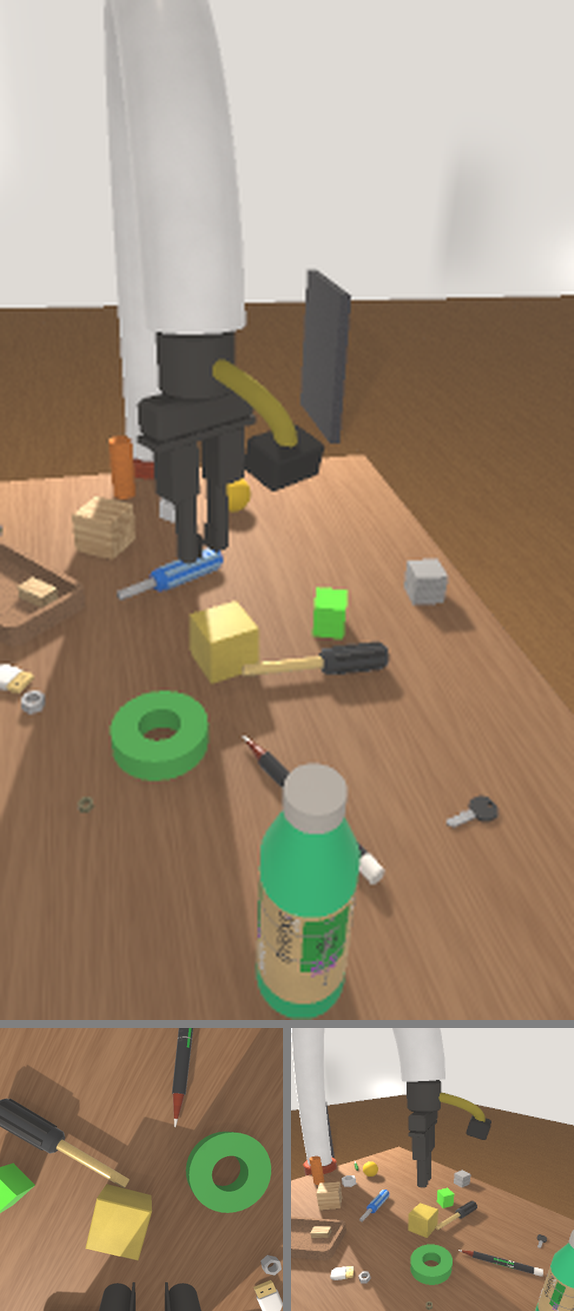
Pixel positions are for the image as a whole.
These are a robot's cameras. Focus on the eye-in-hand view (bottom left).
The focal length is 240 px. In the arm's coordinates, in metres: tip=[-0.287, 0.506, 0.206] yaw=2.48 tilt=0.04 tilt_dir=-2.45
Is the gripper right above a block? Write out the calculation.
Block: at (119, 1222)
Spot straight below the gripper: (149, 1204)
Gap right in the image ≈ -0.023 m
Gap up in the image ≈ 0.002 m
Image right, in the arm's axes = (cos(yaw), sin(yaw)) = (cos(2.48), sin(2.48)) = (-0.789, 0.614)
Image up, in the arm's axes = (-sin(yaw), cos(yaw)) = (-0.614, -0.789)
Move = gap right × image right + gap up × image up = -0.023 × (-0.789, 0.614) + 0.002 × (-0.614, -0.789) = (0.017, -0.016) m
Target = tip + move = (-0.287, 0.506) + (0.017, -0.016) = (-0.270, 0.490) m
Distance to move = √(0.017² + (-0.016)²) = 0.023 m
Lined up (within 0.02 m)? 0.023 ≥ 0.02, so no
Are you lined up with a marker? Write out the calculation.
Marker: at (181, 1069)
Spot straight below the gripper: (149, 1204)
Gap right in the image ≈ 0.027 m
Gap up in the image ≈ 0.122 m
Image right, in the arm's axes = (cos(yaw), sin(yaw)) = (cos(2.48), sin(2.48)) = (-0.789, 0.614)
Image up, in the arm's axes = (-sin(yaw), cos(yaw)) = (-0.614, -0.789)
Move = gap right × image right + gap up × image up = 0.027 × (-0.789, 0.614) + 0.122 × (-0.614, -0.789) = (-0.096, -0.080) m
Target = tip + move = (-0.287, 0.506) + (-0.096, -0.080) = (-0.383, 0.426) m
Distance to move = √((-0.096)² + (-0.080)²) = 0.125 m
Lined up (within 0.02 m)? 0.125 ≥ 0.02, so no
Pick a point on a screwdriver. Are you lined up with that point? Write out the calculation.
Screwdriver: at (46, 1136)
Spot straight below the gripper: (149, 1204)
Gap right in the image ≈ -0.085 m
Gap up in the image ≈ 0.067 m
Image right, in the arm's axes = (cos(yaw), sin(yaw)) = (cos(2.48), sin(2.48)) = (-0.789, 0.614)
Image up, in the arm's axes = (-sin(yaw), cos(yaw)) = (-0.614, -0.789)
Move = gap right × image right + gap up × image up = -0.085 × (-0.789, 0.614) + 0.067 × (-0.614, -0.789) = (0.026, -0.105) m
Target = tip + move = (-0.287, 0.506) + (0.026, -0.105) = (-0.261, 0.401) m
Distance to move = √(0.026² + (-0.105)²) = 0.108 m
Lined up (within 0.02 m)? 0.108 ≥ 0.02, so no
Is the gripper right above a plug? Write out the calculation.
Plug: at (268, 1297)
Spot straight below the gripper: (149, 1204)
Gap right in the image ≈ 0.123 m
Gap up in the image ≈ -0.097 m
Image right, in the arm's axes = (cos(yaw), sin(yaw)) = (cos(2.48), sin(2.48)) = (-0.789, 0.614)
Image up, in the arm's axes = (-sin(yaw), cos(yaw)) = (-0.614, -0.789)
Move = gap right × image right + gap up × image up = 0.123 × (-0.789, 0.614) + (-0.097) × (-0.614, -0.789) = (-0.037, 0.152) m
Target = tip + move = (-0.287, 0.506) + (-0.037, 0.152) = (-0.324, 0.658) m
Distance to move = √((-0.037)² + 0.152²) = 0.156 m
Lined up (within 0.02 m)? 0.156 ≥ 0.02, so no
